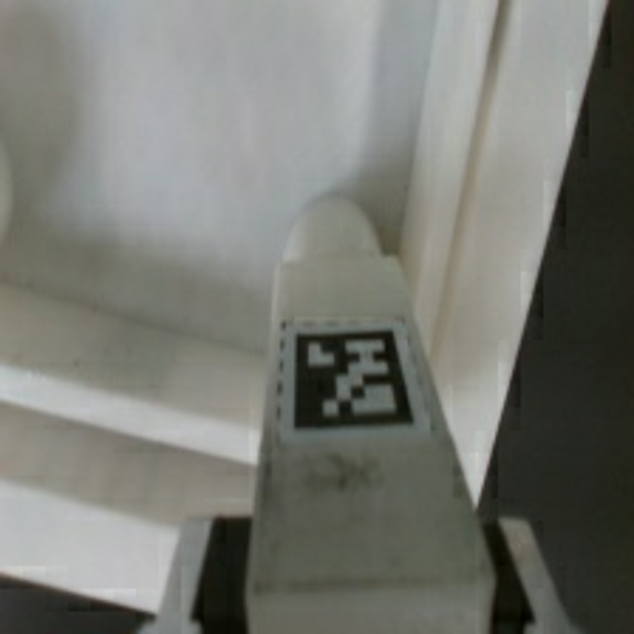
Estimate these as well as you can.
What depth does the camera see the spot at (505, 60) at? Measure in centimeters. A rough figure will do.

10 cm

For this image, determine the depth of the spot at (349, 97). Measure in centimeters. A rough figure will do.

13 cm

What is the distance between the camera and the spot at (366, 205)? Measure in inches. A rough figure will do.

5 in

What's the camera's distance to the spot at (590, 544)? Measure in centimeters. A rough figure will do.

18 cm

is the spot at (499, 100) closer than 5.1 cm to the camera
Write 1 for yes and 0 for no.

0

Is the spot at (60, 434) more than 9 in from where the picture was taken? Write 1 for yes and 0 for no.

0

